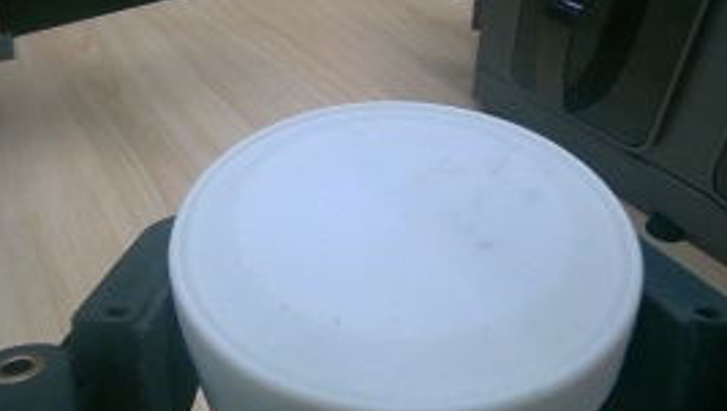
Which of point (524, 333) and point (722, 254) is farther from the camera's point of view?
point (722, 254)

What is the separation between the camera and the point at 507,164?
8.4cm

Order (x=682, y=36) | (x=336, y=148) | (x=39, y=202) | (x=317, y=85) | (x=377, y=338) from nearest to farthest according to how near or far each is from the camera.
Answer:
(x=377, y=338)
(x=336, y=148)
(x=682, y=36)
(x=39, y=202)
(x=317, y=85)

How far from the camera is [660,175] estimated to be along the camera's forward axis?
281 mm

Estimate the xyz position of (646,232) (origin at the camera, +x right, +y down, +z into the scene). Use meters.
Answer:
(0.133, 0.013, 0.287)

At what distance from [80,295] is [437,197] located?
0.771ft

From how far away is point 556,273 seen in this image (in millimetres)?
69

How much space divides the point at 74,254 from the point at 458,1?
0.39 m

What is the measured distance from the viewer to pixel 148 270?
0.08 meters

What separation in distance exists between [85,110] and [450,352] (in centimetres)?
39.9

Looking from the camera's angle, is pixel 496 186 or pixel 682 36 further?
pixel 682 36

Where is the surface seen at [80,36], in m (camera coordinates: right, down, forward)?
(-0.242, -0.144, 0.493)

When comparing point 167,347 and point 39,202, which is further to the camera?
point 39,202

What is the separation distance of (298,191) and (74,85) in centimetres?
41.1

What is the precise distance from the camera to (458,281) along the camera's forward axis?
0.223 feet

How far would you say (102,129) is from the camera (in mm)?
377

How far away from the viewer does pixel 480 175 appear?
82 millimetres

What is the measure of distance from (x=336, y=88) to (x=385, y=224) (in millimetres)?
344

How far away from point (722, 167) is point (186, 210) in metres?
0.25

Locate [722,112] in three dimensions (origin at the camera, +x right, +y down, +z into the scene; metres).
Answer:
(0.146, -0.038, 0.249)

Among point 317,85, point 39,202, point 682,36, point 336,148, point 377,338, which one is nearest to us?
point 377,338

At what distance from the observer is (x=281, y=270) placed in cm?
6.8

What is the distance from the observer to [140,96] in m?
0.41
